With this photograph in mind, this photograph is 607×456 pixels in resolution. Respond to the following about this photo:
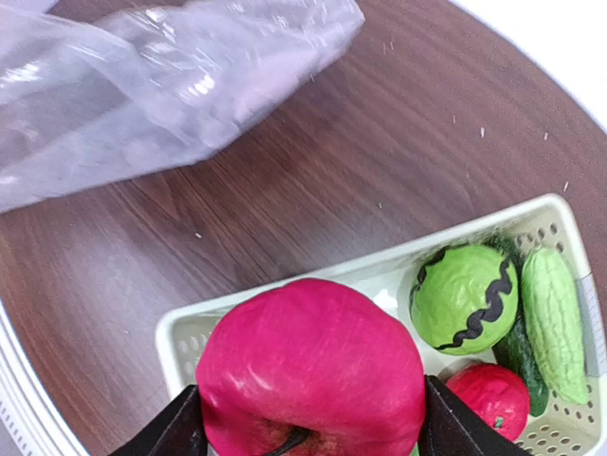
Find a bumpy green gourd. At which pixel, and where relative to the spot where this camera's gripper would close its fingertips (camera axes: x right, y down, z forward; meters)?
(555, 324), offset (0.165, 0.011, 0.073)

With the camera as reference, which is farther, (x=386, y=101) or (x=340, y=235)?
(x=386, y=101)

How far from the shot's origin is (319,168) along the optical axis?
0.925ft

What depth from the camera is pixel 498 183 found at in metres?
0.269

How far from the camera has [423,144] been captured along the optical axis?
0.282 metres

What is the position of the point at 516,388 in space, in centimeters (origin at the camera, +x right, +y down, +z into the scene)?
(14.5, 11.3, 17.2)

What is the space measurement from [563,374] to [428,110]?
0.261m

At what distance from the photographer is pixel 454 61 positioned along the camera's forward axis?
0.302 meters

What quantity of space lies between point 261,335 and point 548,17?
0.452 metres

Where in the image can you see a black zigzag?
(494, 305)

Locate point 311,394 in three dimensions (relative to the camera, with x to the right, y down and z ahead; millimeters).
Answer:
(1, 40, 69)

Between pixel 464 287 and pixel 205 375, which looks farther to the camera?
pixel 464 287

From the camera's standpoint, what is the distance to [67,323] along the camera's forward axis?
26.4 cm

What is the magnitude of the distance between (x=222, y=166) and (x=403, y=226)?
17.1 centimetres

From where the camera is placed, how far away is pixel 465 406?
68 millimetres

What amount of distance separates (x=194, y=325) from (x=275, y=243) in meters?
0.098

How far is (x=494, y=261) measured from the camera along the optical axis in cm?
18.0

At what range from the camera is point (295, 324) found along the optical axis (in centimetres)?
7.9

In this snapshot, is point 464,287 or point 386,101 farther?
point 386,101
